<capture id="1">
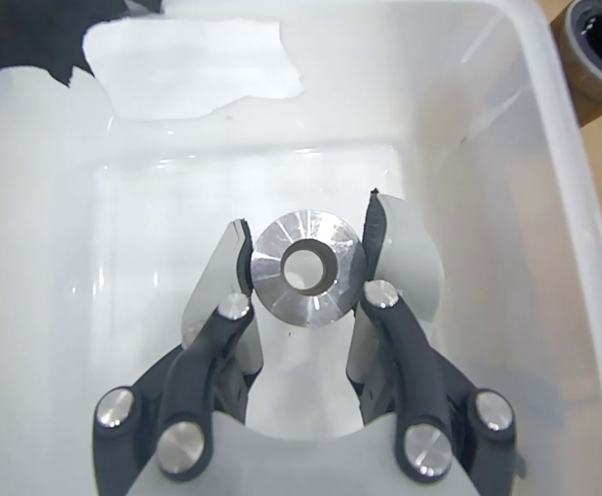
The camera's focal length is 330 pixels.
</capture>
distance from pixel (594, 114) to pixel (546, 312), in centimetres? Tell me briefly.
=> Estimated: 11.0 cm.
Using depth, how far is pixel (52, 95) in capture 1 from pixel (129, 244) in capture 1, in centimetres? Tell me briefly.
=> approx 7.6 cm
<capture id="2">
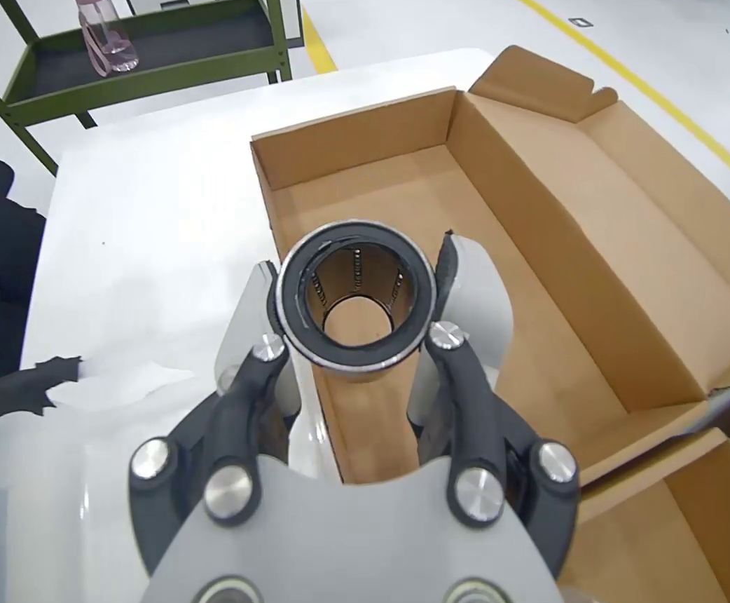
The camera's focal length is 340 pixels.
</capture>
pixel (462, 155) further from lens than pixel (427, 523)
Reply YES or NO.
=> YES.
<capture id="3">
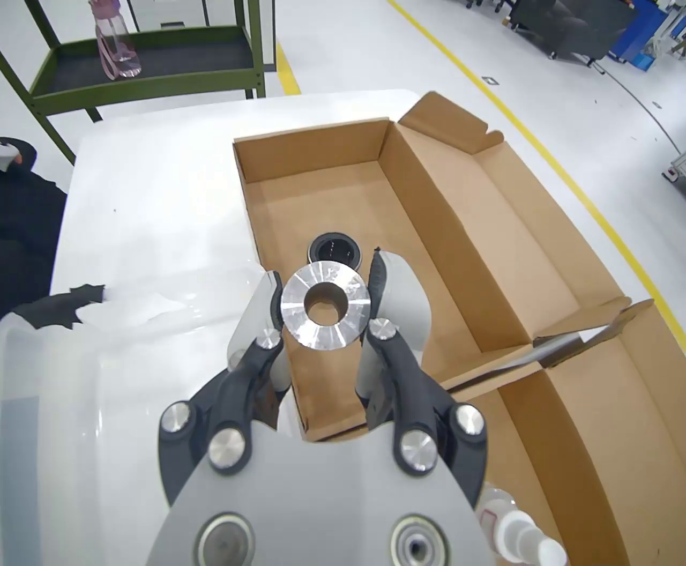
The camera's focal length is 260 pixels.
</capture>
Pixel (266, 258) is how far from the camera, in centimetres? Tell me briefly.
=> Maybe 30.3 cm.
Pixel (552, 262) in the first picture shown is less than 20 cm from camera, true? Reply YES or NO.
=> YES.
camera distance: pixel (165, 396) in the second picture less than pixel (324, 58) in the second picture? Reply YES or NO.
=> YES.
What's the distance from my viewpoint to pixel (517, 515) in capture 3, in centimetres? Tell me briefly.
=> Estimated at 12.3 cm.
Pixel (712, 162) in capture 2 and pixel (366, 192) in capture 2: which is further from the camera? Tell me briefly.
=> That would be pixel (712, 162) in capture 2.
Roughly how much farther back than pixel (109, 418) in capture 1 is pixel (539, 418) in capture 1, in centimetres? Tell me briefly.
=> Something like 3.1 cm.
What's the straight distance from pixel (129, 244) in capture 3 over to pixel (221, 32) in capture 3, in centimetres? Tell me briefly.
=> Estimated: 99.7 cm.
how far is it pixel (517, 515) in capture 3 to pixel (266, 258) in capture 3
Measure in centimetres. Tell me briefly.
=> 29.5 cm or so.
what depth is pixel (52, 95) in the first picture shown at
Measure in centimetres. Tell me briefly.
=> 12.5 cm from the camera.
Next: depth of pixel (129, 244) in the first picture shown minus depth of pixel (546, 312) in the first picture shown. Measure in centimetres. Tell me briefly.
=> I'd say 8.0 cm.
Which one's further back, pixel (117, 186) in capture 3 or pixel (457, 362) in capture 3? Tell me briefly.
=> Pixel (117, 186) in capture 3 is more distant.
